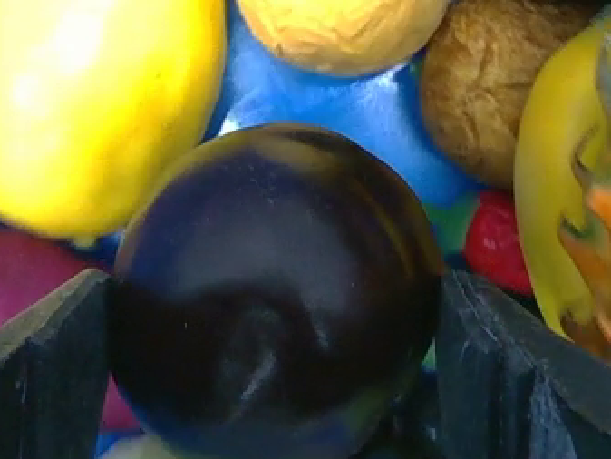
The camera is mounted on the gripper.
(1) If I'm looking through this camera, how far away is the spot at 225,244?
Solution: 12.7 cm
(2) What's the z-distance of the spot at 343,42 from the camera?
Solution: 17.9 cm
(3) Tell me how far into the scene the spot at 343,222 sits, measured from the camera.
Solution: 13.0 cm
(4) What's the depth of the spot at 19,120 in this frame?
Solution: 17.9 cm
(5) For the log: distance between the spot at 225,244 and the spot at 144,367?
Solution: 2.6 cm
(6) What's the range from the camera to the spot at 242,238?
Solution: 12.7 cm
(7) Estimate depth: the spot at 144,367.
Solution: 13.3 cm
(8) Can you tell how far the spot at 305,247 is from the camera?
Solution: 12.7 cm
